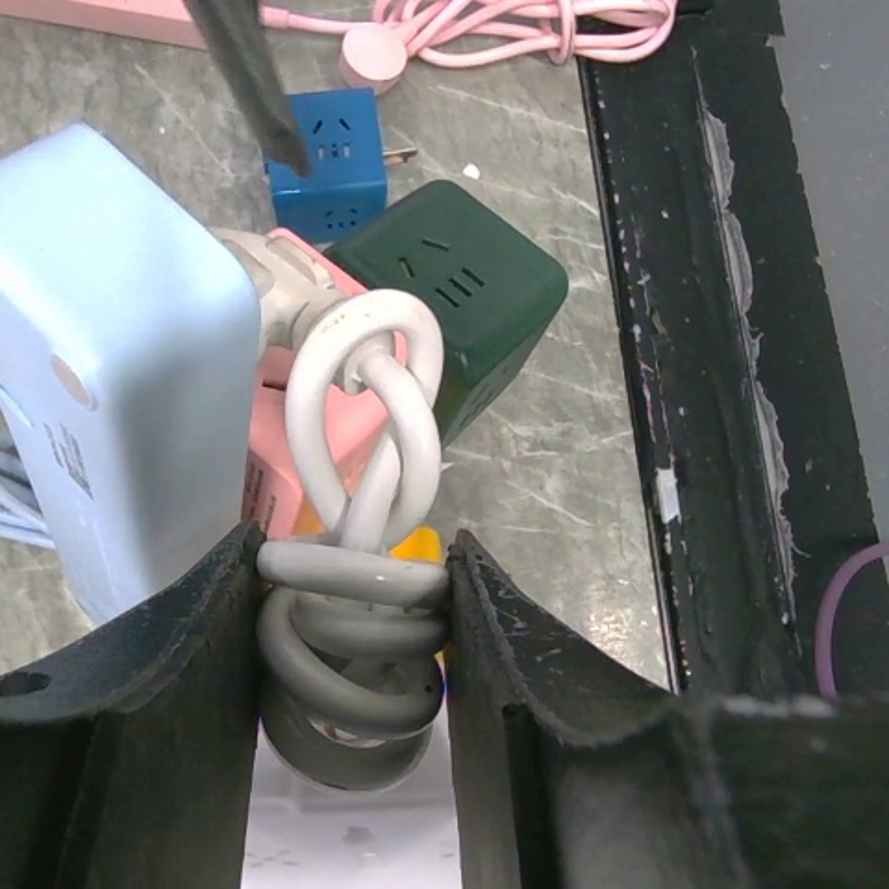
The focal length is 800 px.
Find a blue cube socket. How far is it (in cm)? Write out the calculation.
Position in the image: (330, 202)
Edge pixels: (267, 175), (382, 158)
Size in the image = sqrt((382 - 267)^2 + (175 - 158)^2) = 116 px
Actual size ≈ 5.9 cm
Depth = focal length * actual size / size in the image = 800 * 5.9 / 116 = 40.7 cm
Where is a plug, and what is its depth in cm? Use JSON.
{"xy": [439, 249], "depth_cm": 22.6}
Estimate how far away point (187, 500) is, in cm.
14.1
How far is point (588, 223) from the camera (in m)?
0.466
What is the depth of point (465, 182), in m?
0.468
